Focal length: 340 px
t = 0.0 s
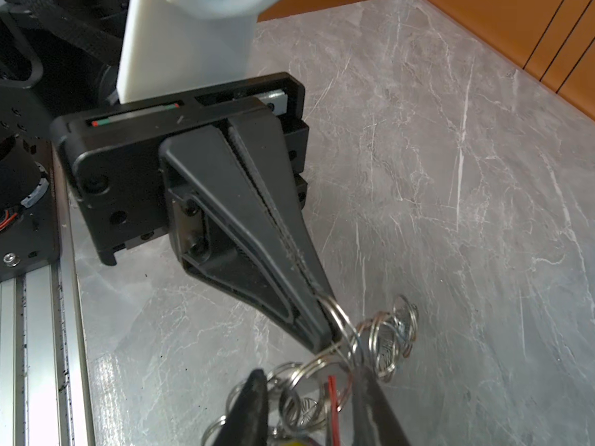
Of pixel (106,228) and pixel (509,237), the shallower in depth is pixel (106,228).
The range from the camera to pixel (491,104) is 20 inches.
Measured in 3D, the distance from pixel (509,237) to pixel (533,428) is 7 inches.
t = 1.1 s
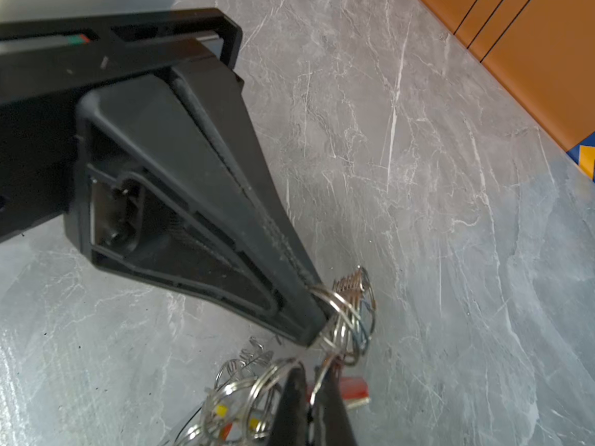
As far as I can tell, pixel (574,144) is 20 inches from the camera.
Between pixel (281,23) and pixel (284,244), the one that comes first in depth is pixel (284,244).
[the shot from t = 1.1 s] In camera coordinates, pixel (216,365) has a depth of 11 inches.
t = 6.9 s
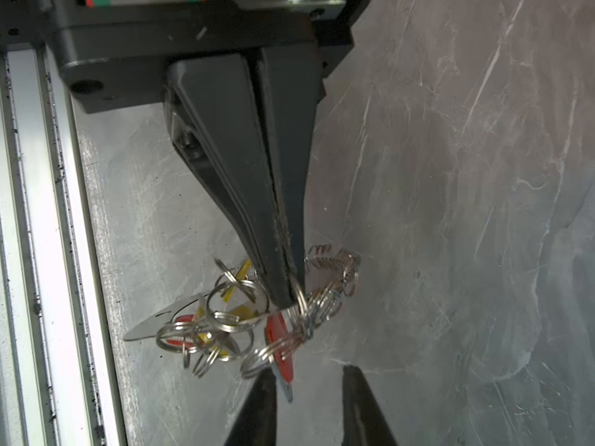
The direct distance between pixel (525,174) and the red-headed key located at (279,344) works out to 15 inches.
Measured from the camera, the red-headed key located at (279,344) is 5 inches away.
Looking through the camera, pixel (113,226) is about 12 inches away.
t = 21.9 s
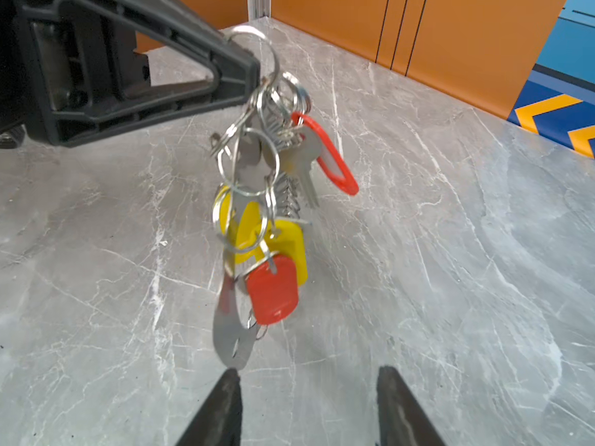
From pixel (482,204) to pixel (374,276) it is 7 inches.
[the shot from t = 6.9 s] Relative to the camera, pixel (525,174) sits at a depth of 15 inches.
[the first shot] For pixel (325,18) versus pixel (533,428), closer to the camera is pixel (533,428).
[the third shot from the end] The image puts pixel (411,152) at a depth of 16 inches.
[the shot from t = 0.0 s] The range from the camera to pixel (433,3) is 28 inches.
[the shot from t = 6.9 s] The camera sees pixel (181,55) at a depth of 4 inches.
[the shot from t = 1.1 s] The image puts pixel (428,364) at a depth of 12 inches.
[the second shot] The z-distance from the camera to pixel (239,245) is 4 inches.
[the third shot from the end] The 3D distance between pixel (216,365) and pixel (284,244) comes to 8 inches.
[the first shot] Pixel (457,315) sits 13 inches from the camera.
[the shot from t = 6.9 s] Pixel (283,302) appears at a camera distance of 5 inches.
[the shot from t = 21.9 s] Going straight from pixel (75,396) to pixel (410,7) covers 27 inches.
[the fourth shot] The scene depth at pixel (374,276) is 13 inches.
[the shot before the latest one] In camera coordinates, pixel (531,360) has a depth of 14 inches.
